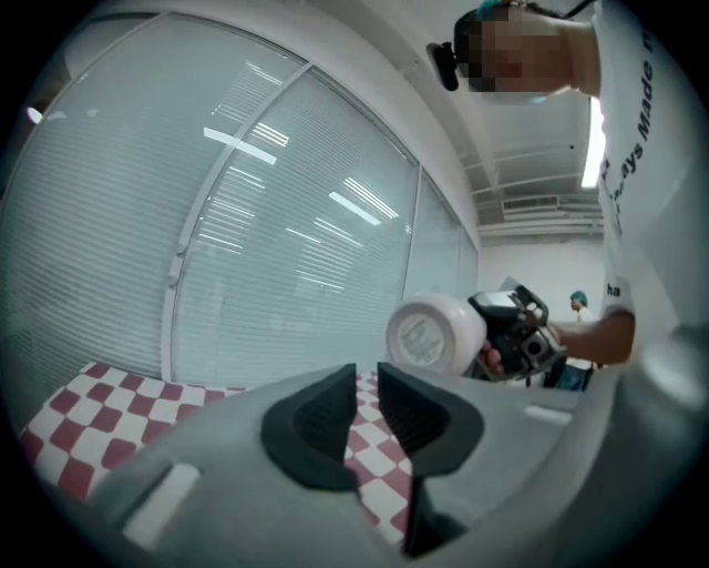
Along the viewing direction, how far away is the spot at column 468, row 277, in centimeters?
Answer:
225.9
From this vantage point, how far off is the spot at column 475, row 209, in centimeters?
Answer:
262.2
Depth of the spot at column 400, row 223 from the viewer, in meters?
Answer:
1.115
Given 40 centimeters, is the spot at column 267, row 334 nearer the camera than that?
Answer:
nope
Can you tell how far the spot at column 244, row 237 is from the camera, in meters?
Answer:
0.514
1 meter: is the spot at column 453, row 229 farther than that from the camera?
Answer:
yep
